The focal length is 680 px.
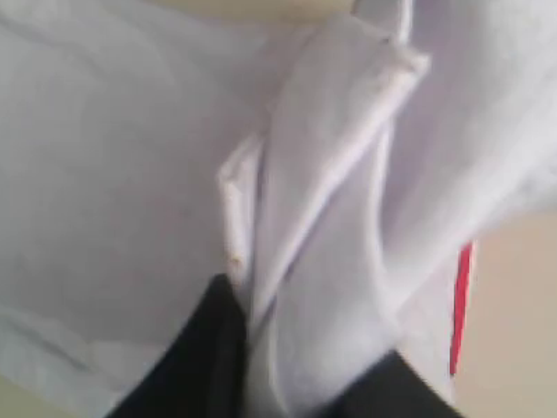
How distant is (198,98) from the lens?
360mm

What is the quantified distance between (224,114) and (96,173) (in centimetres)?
8.3

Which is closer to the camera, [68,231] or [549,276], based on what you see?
[549,276]

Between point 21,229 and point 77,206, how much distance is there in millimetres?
37

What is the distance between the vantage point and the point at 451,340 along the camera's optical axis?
0.848 feet

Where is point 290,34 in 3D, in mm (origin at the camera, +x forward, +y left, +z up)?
(345, -6, 90)

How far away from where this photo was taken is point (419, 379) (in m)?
0.086

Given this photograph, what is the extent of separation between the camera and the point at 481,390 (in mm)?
253

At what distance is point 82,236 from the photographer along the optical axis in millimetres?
366

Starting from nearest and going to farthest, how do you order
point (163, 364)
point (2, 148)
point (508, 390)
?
point (163, 364), point (508, 390), point (2, 148)

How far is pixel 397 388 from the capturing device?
0.276 ft

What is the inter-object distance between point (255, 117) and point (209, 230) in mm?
60

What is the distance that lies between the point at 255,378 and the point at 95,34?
1.195 ft

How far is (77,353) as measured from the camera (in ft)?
1.115

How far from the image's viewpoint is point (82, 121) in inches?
15.58

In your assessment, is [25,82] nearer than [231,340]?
No

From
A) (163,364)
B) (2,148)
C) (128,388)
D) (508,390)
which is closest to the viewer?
(163,364)

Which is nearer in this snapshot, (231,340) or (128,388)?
(231,340)

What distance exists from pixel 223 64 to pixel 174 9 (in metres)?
0.061

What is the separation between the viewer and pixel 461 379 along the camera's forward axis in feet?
0.840

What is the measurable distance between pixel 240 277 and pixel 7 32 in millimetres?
414

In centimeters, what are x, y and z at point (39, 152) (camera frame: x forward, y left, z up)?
(40.2, 14.0, 3.3)

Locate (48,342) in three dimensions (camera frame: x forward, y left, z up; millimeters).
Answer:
(350, 114, -65)
